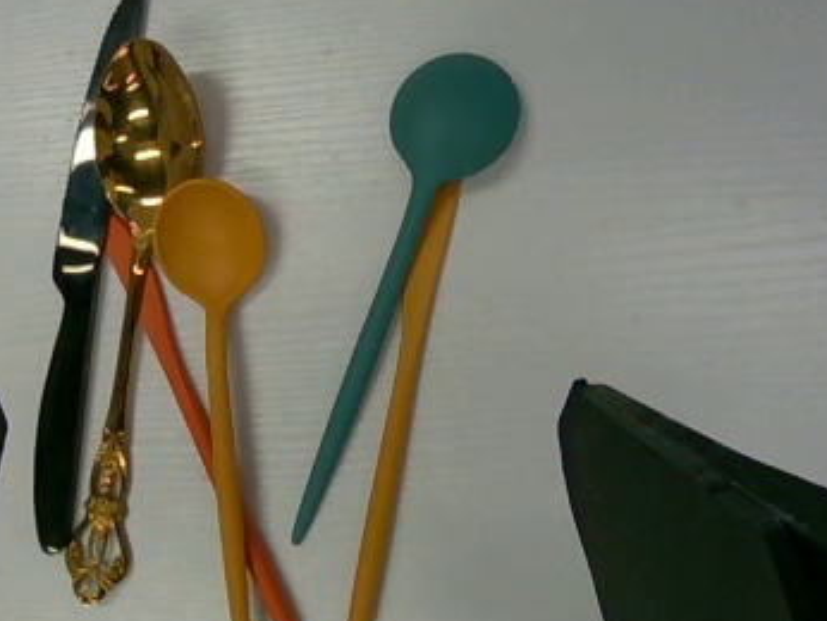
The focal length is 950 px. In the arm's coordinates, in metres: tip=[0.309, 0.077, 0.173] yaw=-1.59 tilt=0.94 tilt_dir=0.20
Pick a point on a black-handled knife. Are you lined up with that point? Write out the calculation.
Black-handled knife: at (82, 220)
Going straight down, the gripper lands at: (431, 356)
Gap right in the image ≈ -0.128 m
Gap up in the image ≈ 0.050 m
Image right, in the arm's axes = (cos(yaw), sin(yaw)) = (cos(-1.59), sin(-1.59)) = (-0.019, -1.000)
Image up, in the arm's axes = (-sin(yaw), cos(yaw)) = (1.000, -0.019)
Move = gap right × image right + gap up × image up = -0.128 × (-0.019, -1.000) + 0.050 × (1.000, -0.019) = (0.052, 0.127) m
Target = tip + move = (0.309, 0.077) + (0.052, 0.127) = (0.361, 0.204) m
Length of the move = √(0.052² + 0.127²) = 0.137 m
Lined up (within 0.02 m)? 0.137 ≥ 0.02, so no
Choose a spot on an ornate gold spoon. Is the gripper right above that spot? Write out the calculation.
Ornate gold spoon: at (146, 106)
Going straight down, the gripper lands at: (431, 356)
Gap right in the image ≈ -0.090 m
Gap up in the image ≈ 0.084 m
Image right, in the arm's axes = (cos(yaw), sin(yaw)) = (cos(-1.59), sin(-1.59)) = (-0.019, -1.000)
Image up, in the arm's axes = (-sin(yaw), cos(yaw)) = (1.000, -0.019)
Move = gap right × image right + gap up × image up = -0.090 × (-0.019, -1.000) + 0.084 × (1.000, -0.019) = (0.086, 0.088) m
Target = tip + move = (0.309, 0.077) + (0.086, 0.088) = (0.395, 0.165) m
Length of the move = √(0.086² + 0.088²) = 0.123 m
Lined up (within 0.02 m)? 0.123 ≥ 0.02, so no
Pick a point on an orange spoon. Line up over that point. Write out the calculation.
Orange spoon: at (211, 237)
Going straight down, the gripper lands at: (431, 356)
Gap right in the image ≈ -0.074 m
Gap up in the image ≈ 0.042 m
Image right, in the arm's axes = (cos(yaw), sin(yaw)) = (cos(-1.59), sin(-1.59)) = (-0.019, -1.000)
Image up, in the arm's axes = (-sin(yaw), cos(yaw)) = (1.000, -0.019)
Move = gap right × image right + gap up × image up = -0.074 × (-0.019, -1.000) + 0.042 × (1.000, -0.019) = (0.043, 0.073) m
Target = tip + move = (0.309, 0.077) + (0.043, 0.073) = (0.352, 0.150) m
Length of the move = √(0.043² + 0.073²) = 0.085 m
Already lined up (within 0.02 m)? 0.085 ≥ 0.02, so no
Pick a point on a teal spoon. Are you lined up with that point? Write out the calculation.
Teal spoon: at (455, 118)
Going straight down, the gripper lands at: (431, 356)
Gap right in the image ≈ 0.010 m
Gap up in the image ≈ 0.078 m
Image right, in the arm's axes = (cos(yaw), sin(yaw)) = (cos(-1.59), sin(-1.59)) = (-0.019, -1.000)
Image up, in the arm's axes = (-sin(yaw), cos(yaw)) = (1.000, -0.019)
Move = gap right × image right + gap up × image up = 0.010 × (-0.019, -1.000) + 0.078 × (1.000, -0.019) = (0.078, -0.011) m
Target = tip + move = (0.309, 0.077) + (0.078, -0.011) = (0.387, 0.066) m
Length of the move = √(0.078² + (-0.011)²) = 0.079 m
Lined up (within 0.02 m)? 0.079 ≥ 0.02, so no
